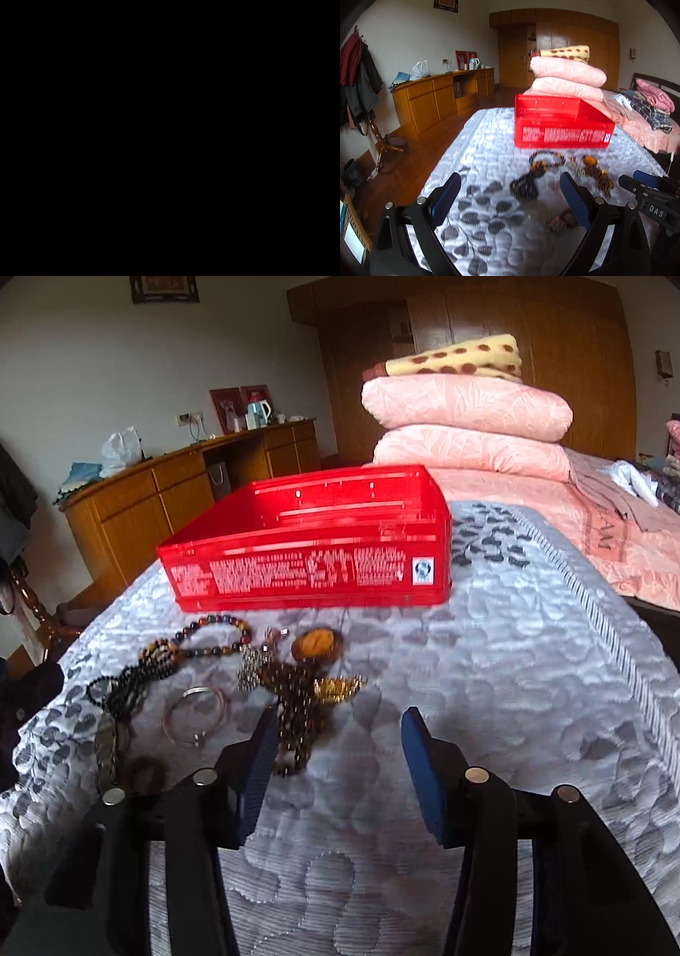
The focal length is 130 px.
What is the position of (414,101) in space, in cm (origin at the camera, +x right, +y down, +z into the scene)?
(-107.1, -42.0, 112.3)

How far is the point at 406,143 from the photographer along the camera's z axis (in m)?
1.254

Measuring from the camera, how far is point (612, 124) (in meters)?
0.239

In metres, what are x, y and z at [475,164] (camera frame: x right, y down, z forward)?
(-0.067, 0.048, 0.238)

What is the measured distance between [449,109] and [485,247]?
1.886 m

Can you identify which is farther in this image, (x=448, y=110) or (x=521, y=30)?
(x=521, y=30)

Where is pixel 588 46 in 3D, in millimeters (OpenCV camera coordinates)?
(2004, -2431, 2278)

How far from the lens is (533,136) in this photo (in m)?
0.264

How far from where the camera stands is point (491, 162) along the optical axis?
0.799 ft

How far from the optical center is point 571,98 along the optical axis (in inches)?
17.14

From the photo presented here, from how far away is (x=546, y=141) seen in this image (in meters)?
0.270

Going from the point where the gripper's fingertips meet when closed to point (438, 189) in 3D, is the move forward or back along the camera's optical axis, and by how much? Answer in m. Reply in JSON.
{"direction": "back", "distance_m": 0.053}

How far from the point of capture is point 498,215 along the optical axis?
0.489ft

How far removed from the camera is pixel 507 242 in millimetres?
116

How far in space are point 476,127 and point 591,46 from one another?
3.744 meters

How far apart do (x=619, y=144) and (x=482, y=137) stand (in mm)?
392

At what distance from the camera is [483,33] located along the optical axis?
2.628 m

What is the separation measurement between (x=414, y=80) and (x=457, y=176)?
5.013 ft

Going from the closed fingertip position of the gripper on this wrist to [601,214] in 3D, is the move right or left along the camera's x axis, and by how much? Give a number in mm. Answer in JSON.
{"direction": "right", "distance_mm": 52}

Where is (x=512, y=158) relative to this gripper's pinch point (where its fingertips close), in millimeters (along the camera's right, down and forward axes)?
(4, 2, 126)

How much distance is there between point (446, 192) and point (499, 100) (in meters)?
2.669

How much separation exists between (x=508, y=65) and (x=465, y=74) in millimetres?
2150

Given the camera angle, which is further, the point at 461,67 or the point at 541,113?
the point at 461,67

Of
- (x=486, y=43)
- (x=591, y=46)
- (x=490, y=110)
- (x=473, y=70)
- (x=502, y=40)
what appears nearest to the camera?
(x=490, y=110)

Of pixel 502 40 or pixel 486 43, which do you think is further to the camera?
pixel 502 40

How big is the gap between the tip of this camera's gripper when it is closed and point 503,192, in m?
0.071

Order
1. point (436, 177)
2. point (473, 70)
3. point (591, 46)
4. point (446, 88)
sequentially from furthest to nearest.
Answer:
1. point (591, 46)
2. point (473, 70)
3. point (446, 88)
4. point (436, 177)
